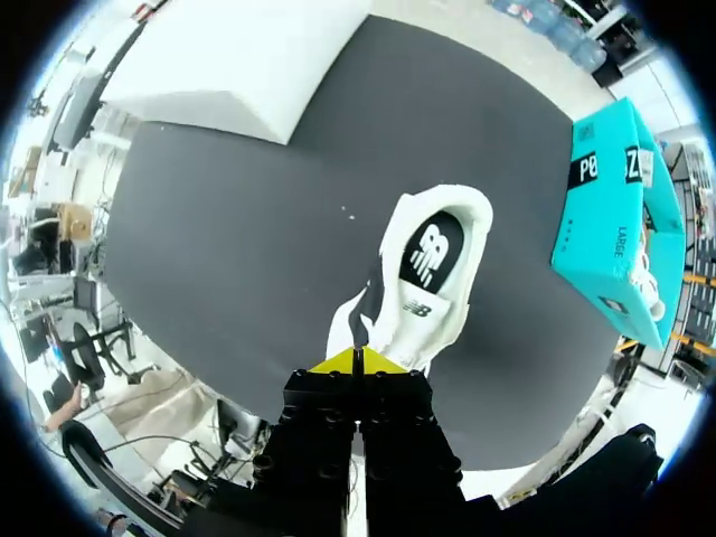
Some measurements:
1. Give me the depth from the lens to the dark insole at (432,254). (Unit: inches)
It's about 9.3 in away.
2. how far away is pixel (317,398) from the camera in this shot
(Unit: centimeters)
It's about 7.1 cm away.
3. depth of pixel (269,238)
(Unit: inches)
About 11.0 in.
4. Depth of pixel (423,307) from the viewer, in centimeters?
It's 19.0 cm away.
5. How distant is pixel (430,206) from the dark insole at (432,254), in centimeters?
About 6.4 cm, straight-line.
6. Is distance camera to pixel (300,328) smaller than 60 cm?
yes
